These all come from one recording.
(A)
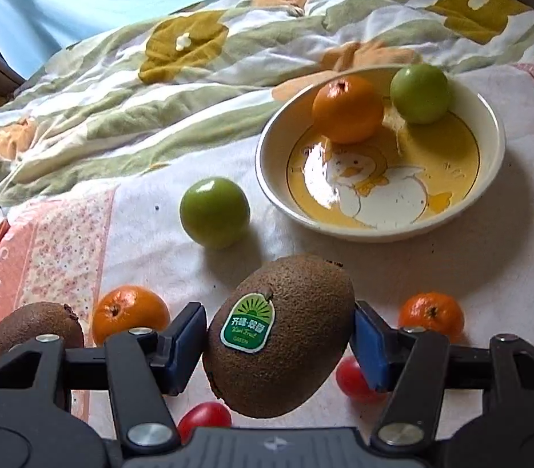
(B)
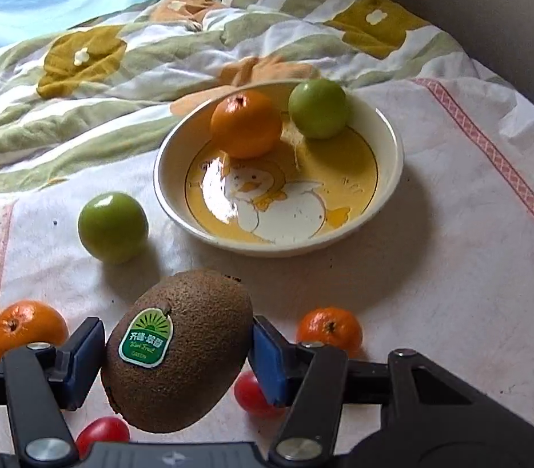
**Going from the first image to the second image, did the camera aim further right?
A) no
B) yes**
B)

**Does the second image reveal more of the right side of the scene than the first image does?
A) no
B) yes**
B)

